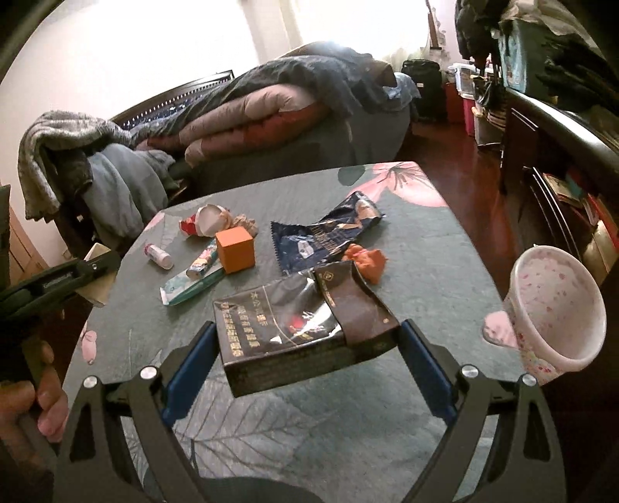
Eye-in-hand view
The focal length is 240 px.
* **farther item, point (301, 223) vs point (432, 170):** point (432, 170)
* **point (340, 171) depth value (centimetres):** 38.5
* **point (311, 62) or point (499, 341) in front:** point (499, 341)
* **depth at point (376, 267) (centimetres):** 19.8
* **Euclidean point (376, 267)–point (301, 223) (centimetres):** 13.1
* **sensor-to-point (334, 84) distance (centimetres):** 44.8
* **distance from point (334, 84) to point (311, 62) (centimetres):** 8.3
